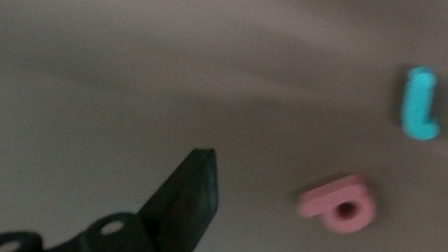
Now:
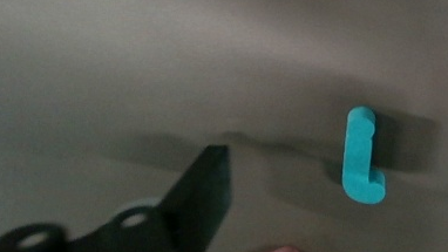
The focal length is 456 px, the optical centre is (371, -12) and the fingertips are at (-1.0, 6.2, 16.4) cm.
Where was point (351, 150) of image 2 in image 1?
[413, 96]
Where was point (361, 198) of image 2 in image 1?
[418, 135]
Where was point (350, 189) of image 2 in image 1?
[407, 128]
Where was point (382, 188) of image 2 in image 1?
[437, 127]
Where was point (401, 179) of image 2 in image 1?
out of view
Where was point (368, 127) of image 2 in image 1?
[426, 81]
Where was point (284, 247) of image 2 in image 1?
[352, 174]
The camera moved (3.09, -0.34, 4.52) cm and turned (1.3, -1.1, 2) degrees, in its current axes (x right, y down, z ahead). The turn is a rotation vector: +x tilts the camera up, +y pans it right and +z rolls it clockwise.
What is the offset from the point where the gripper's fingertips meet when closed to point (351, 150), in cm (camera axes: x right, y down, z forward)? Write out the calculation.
Same point in image 1: (413, 96)
Lens distortion: small
Corrected for the turn = (413, 96) rotated by (-1.3, 1.1, -2) degrees = (426, 106)
Parallax in x = 426 - 351 = 75 px
Pixels from centre = 426 - 371 = 55 px
Depth = (focal length * move right - pixels from centre * move ahead) / parallax = (456 * 3.09 - 55 * 4.52) / 75 = (1409.04 - 248.6) / 75 = 1160.44 / 75 = 15.5 cm
Right of the camera = (x - centre x) * depth / focal length = (351 - 371) * 15.5 / 456 = -0.7 cm
Down from the camera = (y - centre y) * depth / focal length = (150 - (-12)) * 15.5 / 456 = 5.5 cm
Offset = (right, down, depth) - fingertips = (-0.7, 5.5, 15.5) - (-1.0, 6.2, 16.4) = (0.3, -0.7, -0.9) cm
Is that point where the fingertips would close? yes
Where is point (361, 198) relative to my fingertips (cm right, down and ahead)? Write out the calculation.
Same point in image 1: (418, 135)
Lens distortion: small
Corrected for the turn = (418, 135) rotated by (-1.3, 1.1, -2) degrees = (433, 145)
Parallax in x = 433 - 361 = 72 px
Pixels from centre = 433 - 371 = 62 px
Depth = (focal length * move right - pixels from centre * move ahead) / parallax = (456 * 3.09 - 62 * 4.52) / 72 = (1409.04 - 280.24) / 72 = 1128.8 / 72 = 15.7 cm
Right of the camera = (x - centre x) * depth / focal length = (361 - 371) * 15.7 / 456 = -0.3 cm
Down from the camera = (y - centre y) * depth / focal length = (198 - (-12)) * 15.7 / 456 = 7.2 cm
Offset = (right, down, depth) - fingertips = (-0.3, 7.2, 15.7) - (-1.0, 6.2, 16.4) = (0.7, 1.0, -0.7) cm
Is that point where the fingertips would close? maybe
